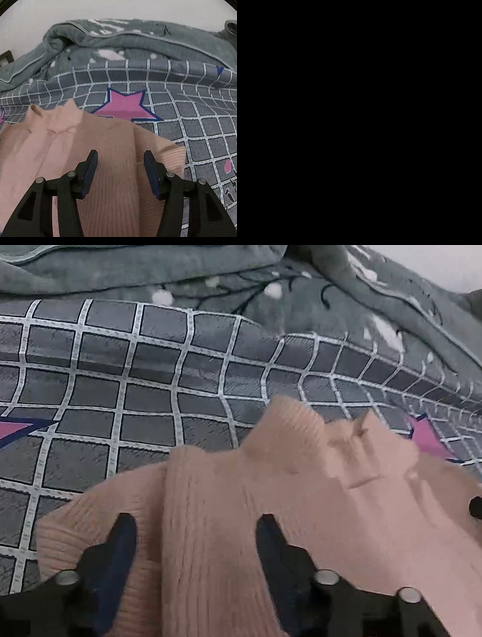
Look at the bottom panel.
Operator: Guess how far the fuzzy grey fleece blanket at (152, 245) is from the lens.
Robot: approx. 22.4 cm
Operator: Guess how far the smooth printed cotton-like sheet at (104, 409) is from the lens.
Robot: approx. 19.5 cm
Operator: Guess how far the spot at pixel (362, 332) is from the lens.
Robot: approx. 30.0 cm
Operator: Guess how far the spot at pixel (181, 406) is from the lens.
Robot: approx. 22.5 cm
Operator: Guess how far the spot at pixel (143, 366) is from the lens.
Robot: approx. 22.1 cm
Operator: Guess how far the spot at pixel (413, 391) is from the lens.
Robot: approx. 34.5 cm
